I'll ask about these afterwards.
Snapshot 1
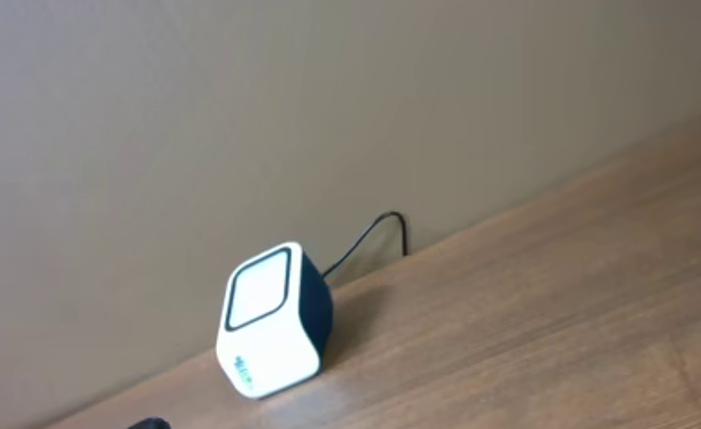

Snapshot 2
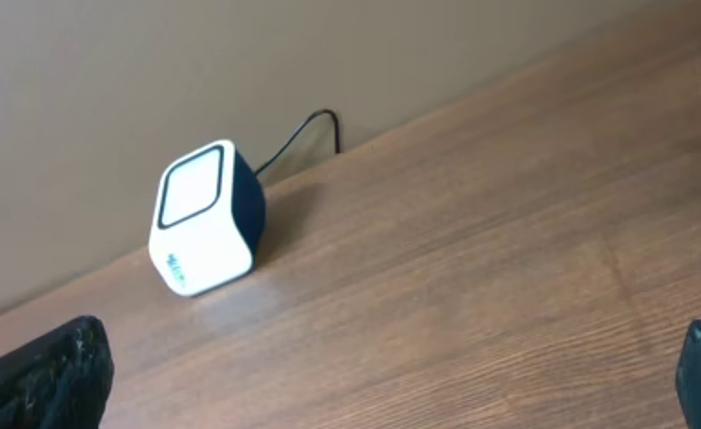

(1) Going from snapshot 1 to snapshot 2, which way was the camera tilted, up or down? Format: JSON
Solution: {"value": "down"}
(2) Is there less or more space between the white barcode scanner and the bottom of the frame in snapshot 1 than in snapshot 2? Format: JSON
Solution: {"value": "less"}
